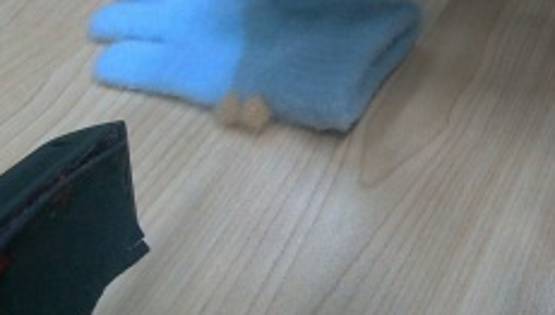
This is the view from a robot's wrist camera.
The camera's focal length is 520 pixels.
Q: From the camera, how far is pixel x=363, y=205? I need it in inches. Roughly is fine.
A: About 6 in.
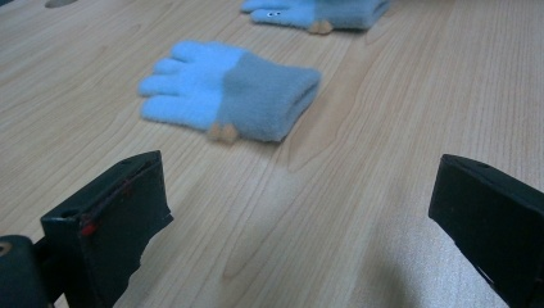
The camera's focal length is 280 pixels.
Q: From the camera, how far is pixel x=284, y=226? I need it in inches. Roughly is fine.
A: About 5 in.
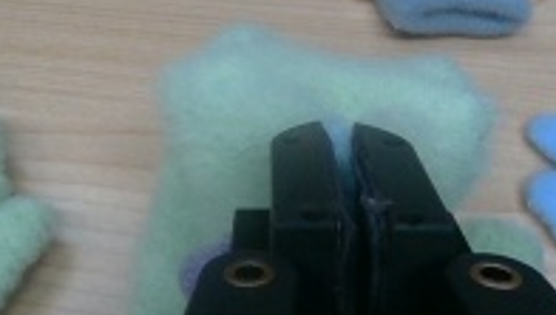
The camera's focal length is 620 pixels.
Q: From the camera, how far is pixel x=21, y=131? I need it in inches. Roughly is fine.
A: About 8 in.
